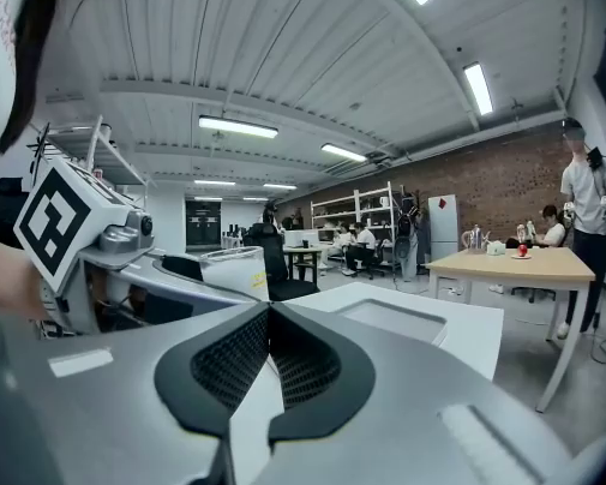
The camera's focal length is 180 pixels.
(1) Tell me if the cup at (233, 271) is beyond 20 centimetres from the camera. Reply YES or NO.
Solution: NO
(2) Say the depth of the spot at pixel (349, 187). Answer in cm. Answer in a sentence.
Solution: From where the picture was taken, the spot at pixel (349, 187) is about 470.5 centimetres away.
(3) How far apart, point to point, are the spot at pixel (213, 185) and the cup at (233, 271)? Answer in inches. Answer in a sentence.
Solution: Going straight from the spot at pixel (213, 185) to the cup at (233, 271) covers 185.4 inches.
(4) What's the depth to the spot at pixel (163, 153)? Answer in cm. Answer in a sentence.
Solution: The spot at pixel (163, 153) has a depth from the camera of 262.2 centimetres.
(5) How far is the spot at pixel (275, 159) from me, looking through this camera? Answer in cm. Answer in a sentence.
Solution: The spot at pixel (275, 159) is at a depth of 388.1 centimetres.
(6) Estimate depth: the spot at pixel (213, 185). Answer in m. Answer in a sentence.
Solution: Seen from the camera, the spot at pixel (213, 185) lies at a depth of 4.041 metres.
